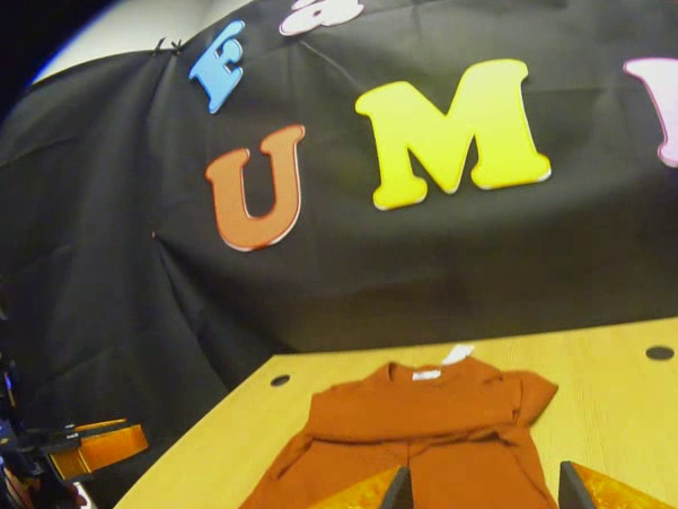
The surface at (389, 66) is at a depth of 0.760 m.
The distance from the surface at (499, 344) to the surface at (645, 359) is 0.319 m.
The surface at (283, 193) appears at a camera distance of 0.874 m.
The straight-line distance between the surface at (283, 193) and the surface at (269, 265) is 0.201 m.
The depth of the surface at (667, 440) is 0.253 m.
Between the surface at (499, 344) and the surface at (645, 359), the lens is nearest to the surface at (645, 359).
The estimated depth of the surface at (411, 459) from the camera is 0.428 m.
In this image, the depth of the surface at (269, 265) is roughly 0.919 m.
